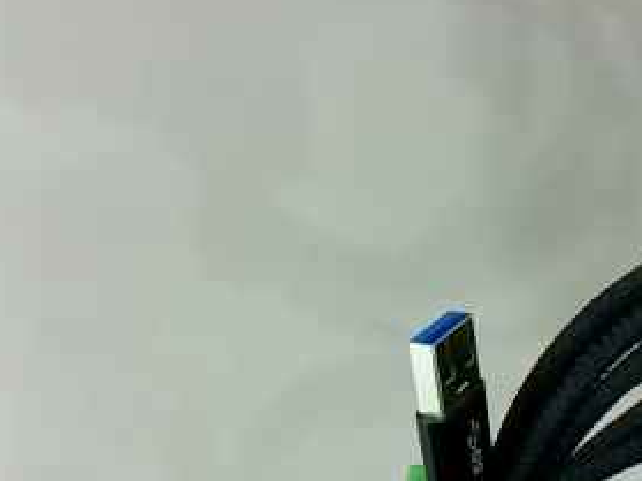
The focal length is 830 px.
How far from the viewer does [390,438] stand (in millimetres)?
270

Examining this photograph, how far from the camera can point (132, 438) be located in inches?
11.35

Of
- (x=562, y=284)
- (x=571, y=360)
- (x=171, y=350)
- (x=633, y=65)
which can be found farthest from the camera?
(x=171, y=350)

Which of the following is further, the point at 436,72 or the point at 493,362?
the point at 493,362

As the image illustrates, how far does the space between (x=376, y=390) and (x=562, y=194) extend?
0.284 ft

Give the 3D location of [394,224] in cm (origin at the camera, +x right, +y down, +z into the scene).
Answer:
(2.2, -0.5, 24.5)

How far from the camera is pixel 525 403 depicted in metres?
0.123

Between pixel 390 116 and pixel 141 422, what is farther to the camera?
pixel 141 422

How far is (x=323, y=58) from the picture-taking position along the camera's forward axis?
0.765 ft

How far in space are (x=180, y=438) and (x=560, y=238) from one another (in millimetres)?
147

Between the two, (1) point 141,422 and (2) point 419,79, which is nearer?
(2) point 419,79

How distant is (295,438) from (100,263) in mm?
87

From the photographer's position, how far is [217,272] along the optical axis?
26.1 cm

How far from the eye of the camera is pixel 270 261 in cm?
25.6

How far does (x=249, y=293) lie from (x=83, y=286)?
58 millimetres

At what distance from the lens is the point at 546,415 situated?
4.74 inches

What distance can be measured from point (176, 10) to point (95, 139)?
1.89 inches

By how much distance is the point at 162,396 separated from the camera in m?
0.280

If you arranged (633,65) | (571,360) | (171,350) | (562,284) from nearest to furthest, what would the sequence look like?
(571,360) < (633,65) < (562,284) < (171,350)

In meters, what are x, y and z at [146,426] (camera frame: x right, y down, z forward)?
(-0.063, 0.064, 0.285)

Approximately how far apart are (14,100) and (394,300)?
5.42 inches

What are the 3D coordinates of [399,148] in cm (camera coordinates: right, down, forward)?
(2.2, -2.6, 23.7)

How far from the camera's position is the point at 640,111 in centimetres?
22.0
